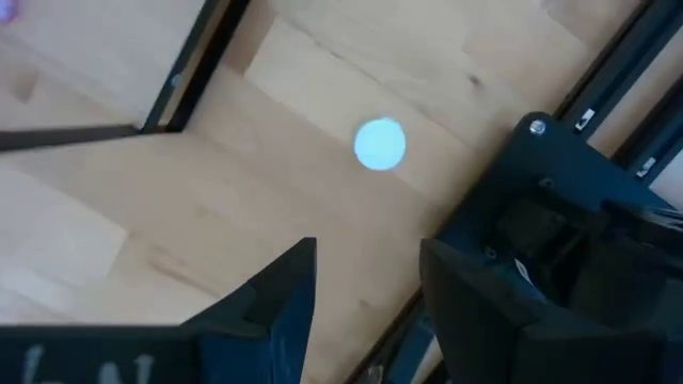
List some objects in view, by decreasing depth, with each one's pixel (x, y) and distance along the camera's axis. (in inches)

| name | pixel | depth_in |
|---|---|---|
| black metal frame | [397, 355] | 9.7 |
| black metal frame | [656, 141] | 8.8 |
| black metal frame | [639, 41] | 8.2 |
| light blue round disc | [380, 143] | 7.1 |

